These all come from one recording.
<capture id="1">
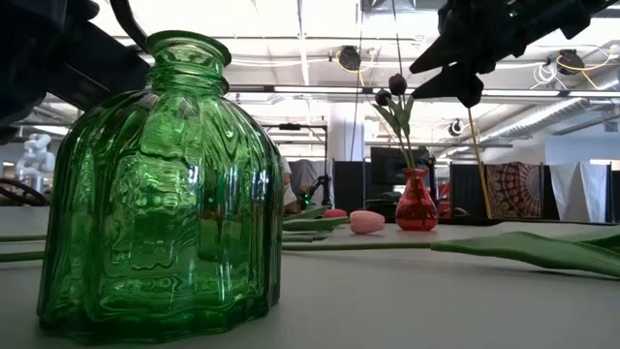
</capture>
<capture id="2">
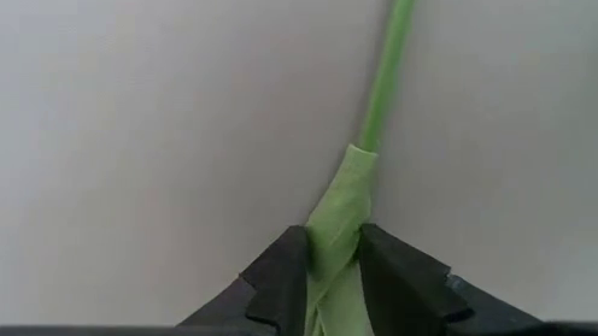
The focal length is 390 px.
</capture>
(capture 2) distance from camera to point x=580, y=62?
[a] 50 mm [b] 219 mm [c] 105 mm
c
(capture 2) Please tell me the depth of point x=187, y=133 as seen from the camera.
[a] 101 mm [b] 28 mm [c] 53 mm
a
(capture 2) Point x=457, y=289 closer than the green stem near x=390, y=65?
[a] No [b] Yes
b
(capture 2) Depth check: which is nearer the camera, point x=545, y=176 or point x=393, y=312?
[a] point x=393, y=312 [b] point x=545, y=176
a
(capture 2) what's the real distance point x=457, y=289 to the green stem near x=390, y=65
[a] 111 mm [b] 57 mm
b
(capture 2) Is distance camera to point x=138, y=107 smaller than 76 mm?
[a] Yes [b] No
b
